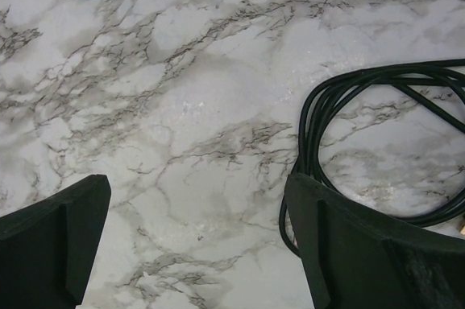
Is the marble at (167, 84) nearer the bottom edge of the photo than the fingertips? no
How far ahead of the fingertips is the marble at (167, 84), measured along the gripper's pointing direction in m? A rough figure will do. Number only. 0.19
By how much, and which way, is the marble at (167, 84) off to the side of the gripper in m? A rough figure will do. left 0.04
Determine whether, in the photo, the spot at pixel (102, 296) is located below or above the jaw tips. below
